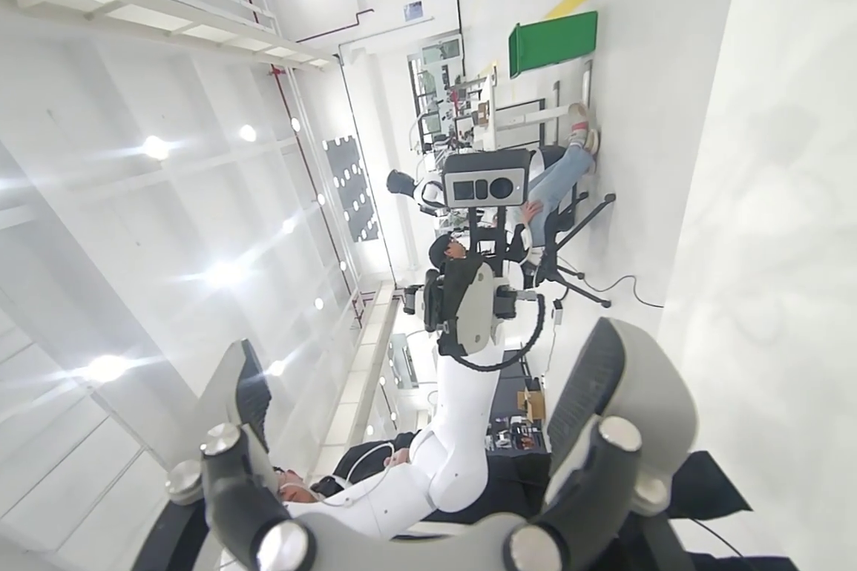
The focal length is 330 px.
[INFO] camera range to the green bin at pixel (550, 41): 1.922 m
